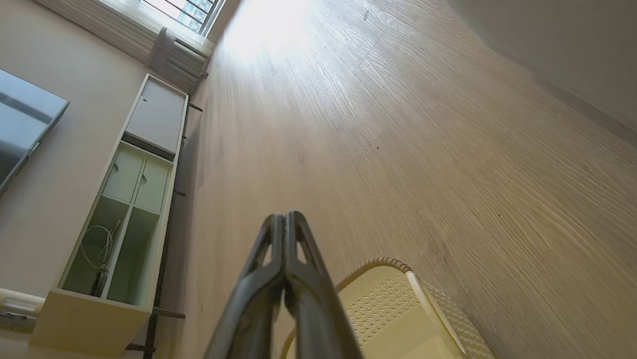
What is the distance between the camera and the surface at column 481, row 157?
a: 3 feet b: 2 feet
b
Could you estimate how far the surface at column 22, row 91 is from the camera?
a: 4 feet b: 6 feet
b
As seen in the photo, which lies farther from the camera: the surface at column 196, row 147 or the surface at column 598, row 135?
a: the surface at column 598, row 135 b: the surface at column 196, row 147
b
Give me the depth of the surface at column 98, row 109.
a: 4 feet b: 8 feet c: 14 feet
b
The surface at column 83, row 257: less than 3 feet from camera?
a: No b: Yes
a
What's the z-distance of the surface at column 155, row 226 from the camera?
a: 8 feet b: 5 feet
b
